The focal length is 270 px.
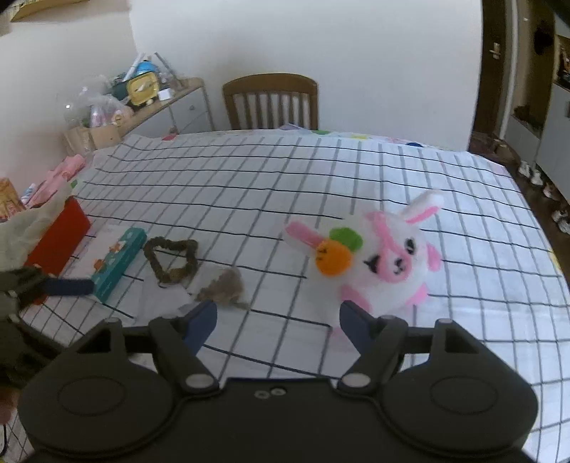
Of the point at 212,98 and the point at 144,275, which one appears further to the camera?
the point at 212,98

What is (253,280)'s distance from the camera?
266 mm

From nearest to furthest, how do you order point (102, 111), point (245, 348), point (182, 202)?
point (245, 348)
point (182, 202)
point (102, 111)

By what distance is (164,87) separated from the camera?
3.226 feet

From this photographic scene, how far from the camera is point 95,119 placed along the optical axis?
2.232 ft

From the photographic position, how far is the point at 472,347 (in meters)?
0.065

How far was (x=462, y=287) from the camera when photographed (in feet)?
0.730

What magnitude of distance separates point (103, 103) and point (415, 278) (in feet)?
3.332

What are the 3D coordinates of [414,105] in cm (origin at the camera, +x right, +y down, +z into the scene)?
(58.8, -60.2, 94.0)

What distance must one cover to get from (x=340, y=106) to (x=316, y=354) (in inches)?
43.97

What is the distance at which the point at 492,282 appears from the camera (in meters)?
0.217

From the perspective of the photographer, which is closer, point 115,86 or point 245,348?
point 245,348

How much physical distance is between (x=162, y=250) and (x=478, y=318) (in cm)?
36.8

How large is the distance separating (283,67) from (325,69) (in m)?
0.180

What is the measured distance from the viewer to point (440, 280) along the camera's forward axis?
9.20 inches

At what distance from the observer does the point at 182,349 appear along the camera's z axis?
0.228ft

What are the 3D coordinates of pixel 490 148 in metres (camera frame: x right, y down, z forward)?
(2.042, -0.915, 1.849)
